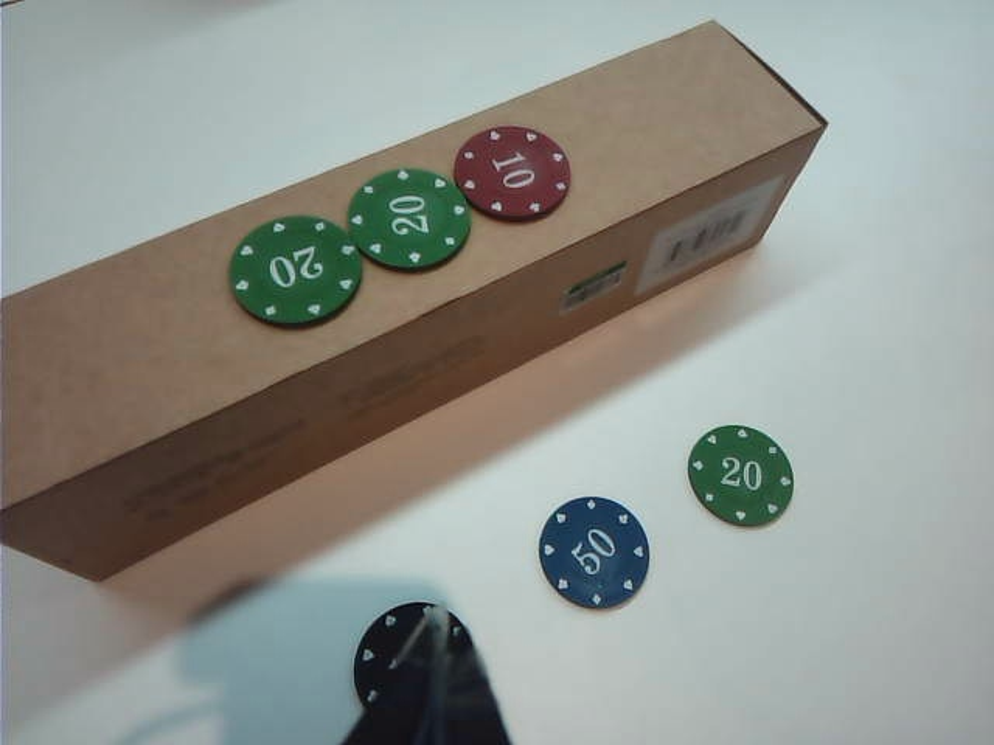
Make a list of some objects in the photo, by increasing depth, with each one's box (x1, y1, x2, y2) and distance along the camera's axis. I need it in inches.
- brown cardboard box: [2, 23, 825, 579]; 7.6 in
- green poker chip: [228, 216, 362, 324]; 8.4 in
- green poker chip: [348, 168, 471, 270]; 8.8 in
- black poker chip: [354, 602, 472, 708]; 9.1 in
- red poker chip: [454, 126, 570, 220]; 9.2 in
- blue poker chip: [539, 497, 649, 608]; 9.8 in
- green poker chip: [688, 425, 794, 526]; 10.4 in

